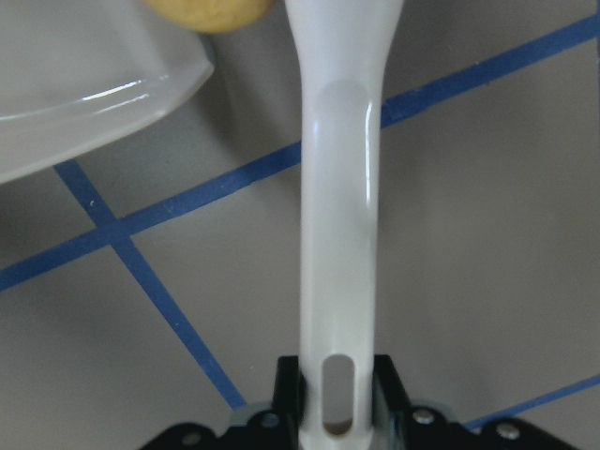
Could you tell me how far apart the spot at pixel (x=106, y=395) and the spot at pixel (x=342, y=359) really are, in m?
0.168 metres
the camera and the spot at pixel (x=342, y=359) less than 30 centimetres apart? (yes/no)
Yes
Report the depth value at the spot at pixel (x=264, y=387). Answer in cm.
26.4 centimetres
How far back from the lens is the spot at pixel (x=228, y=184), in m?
0.198 metres
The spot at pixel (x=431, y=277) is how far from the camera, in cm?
23.8 centimetres
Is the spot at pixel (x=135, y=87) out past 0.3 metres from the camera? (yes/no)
No
